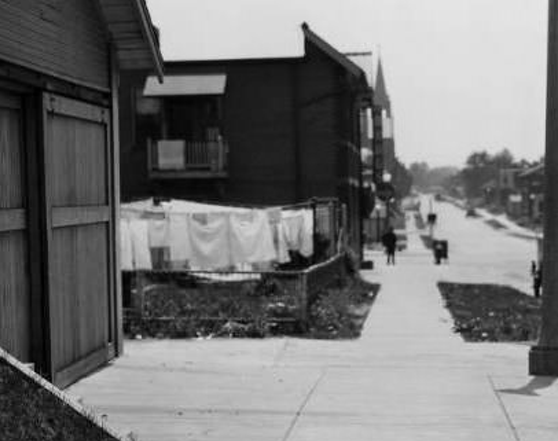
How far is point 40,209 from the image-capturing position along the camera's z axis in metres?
13.2

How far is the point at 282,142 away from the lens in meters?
49.5

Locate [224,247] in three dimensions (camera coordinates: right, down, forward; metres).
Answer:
(-1.30, 0.68, 29.08)

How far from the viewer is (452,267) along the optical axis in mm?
47004

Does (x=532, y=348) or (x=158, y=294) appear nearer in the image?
(x=532, y=348)

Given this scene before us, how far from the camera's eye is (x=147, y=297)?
77.6ft

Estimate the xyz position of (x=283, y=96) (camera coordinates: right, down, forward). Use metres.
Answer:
(0.23, -5.16, 49.53)

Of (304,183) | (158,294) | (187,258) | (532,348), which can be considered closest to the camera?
(532,348)

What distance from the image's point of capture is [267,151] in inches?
1955

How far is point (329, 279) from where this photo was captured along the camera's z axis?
28.6 metres

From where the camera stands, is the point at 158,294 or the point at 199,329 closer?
the point at 199,329

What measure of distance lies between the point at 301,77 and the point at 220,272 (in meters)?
22.6

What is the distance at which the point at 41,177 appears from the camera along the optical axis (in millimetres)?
13186

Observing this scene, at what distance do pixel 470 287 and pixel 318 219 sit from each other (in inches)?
240

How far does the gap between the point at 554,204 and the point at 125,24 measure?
19.7ft

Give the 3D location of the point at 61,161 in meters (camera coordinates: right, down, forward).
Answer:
(-2.48, -0.67, 13.92)

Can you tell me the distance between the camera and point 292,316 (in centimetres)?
2036

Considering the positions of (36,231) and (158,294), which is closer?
(36,231)

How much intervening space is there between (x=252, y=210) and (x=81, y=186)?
49.8ft

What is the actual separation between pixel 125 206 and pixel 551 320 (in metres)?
17.2

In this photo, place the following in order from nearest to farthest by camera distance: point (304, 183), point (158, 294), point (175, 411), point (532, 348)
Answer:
point (175, 411) → point (532, 348) → point (158, 294) → point (304, 183)

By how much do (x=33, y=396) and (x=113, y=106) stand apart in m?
8.01

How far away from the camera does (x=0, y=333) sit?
12.0 metres
